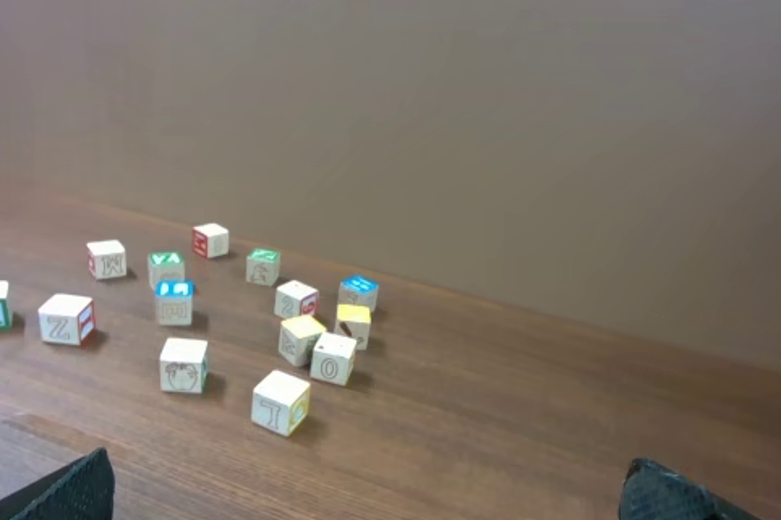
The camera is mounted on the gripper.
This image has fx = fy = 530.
Is the cream oval-marked cube at (277,407) narrow enough to fit in a gripper that opens to 2 cm? Reply YES or NO. NO.
Fingers open to 2 cm. Is the small wooden cube at (183,355) too wide for them? Reply YES or NO. YES.
what sideways direction should the small wooden cube at (183,355) move in to be centred in the image horizontally? right
